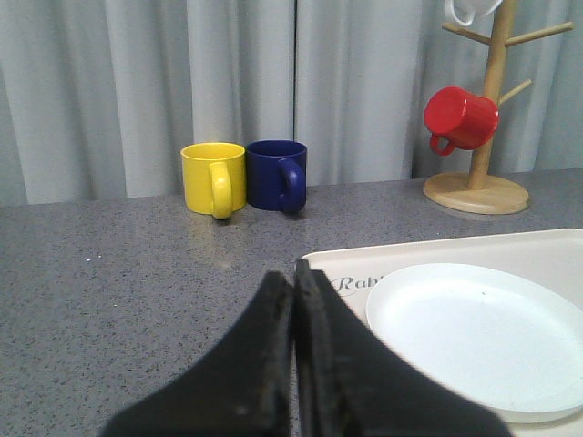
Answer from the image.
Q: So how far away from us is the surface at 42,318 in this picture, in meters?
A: About 0.408 metres
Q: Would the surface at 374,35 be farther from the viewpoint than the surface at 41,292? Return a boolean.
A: True
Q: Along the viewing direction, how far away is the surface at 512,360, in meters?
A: About 0.354 metres
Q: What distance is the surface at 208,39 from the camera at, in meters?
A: About 0.620 metres
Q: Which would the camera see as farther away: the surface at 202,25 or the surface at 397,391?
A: The surface at 202,25
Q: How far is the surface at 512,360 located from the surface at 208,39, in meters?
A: About 0.524 metres
